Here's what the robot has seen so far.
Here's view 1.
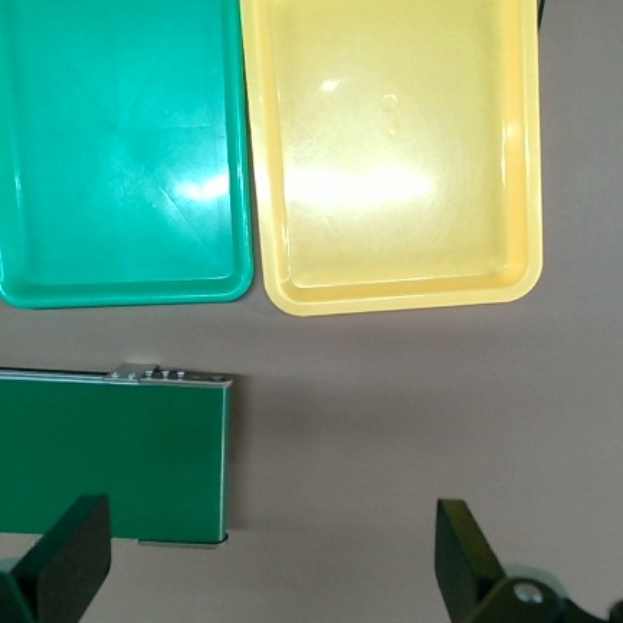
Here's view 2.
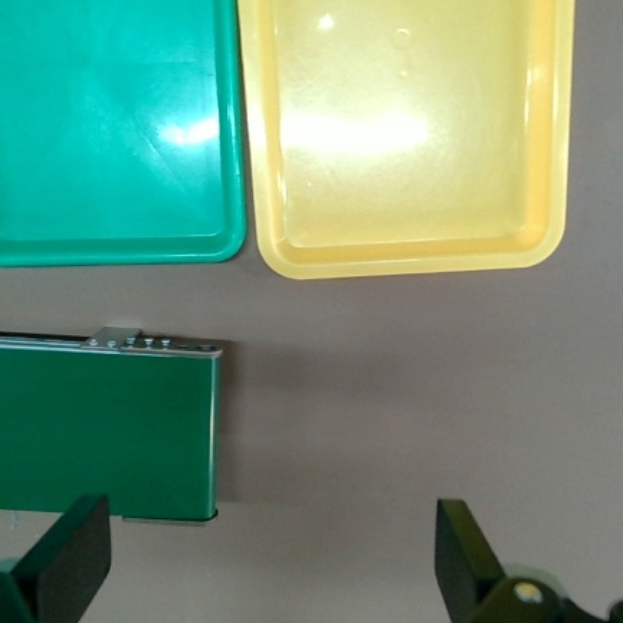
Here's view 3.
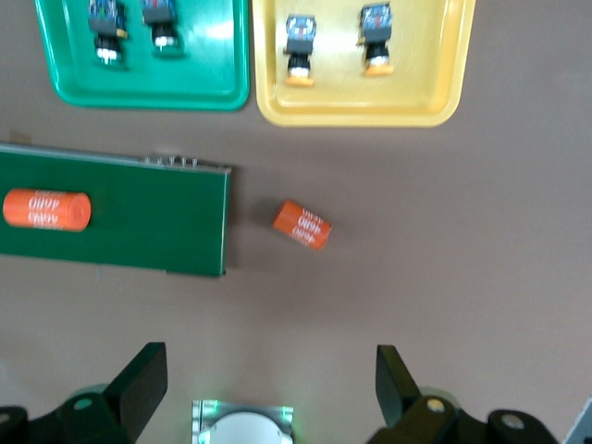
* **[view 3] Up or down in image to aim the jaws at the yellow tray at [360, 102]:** up
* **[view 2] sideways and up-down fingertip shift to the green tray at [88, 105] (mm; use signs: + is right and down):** [-182, -199]
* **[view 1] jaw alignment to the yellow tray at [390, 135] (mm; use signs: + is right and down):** [88, -184]
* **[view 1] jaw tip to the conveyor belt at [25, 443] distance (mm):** 431
